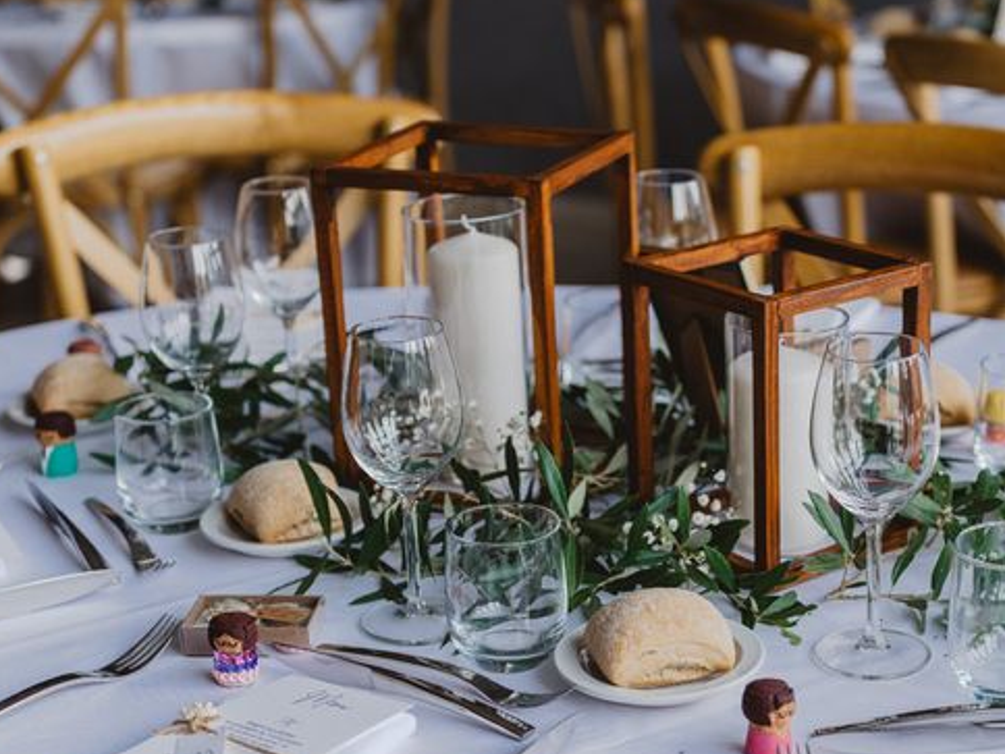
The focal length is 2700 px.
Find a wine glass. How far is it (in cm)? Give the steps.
Location: (875, 478)
Edges: (875, 333), (875, 678)
Size in pixels = 678 − 333 = 345 px
Physical size ≈ 19.6 cm
Distance = focal length × physical size ÷ size in pixels = 2700 × 19.6 ÷ 345 = 153.4 cm
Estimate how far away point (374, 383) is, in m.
1.601
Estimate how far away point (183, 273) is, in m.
1.968
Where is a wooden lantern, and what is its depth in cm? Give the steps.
Location: (474, 183)
Edges: (324, 291), (632, 154)
Size in pixels = √((632 − 324)² + (291 − 154)²) = 337 px
Physical size ≈ 22.2 cm
Distance = focal length × physical size ÷ size in pixels = 2700 × 22.2 ÷ 337 = 177.9 cm
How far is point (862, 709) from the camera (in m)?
1.504
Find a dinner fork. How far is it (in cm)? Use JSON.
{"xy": [999, 711], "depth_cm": 145.9}
